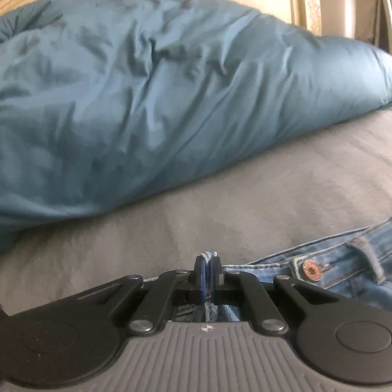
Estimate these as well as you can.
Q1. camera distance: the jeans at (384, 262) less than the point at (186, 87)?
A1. Yes.

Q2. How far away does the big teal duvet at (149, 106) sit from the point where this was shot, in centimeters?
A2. 23.1

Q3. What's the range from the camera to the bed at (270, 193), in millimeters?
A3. 232

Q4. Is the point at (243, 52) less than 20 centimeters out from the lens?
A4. No.

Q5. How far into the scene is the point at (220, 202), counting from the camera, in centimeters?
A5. 23.6

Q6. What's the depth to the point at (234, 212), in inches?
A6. 8.8

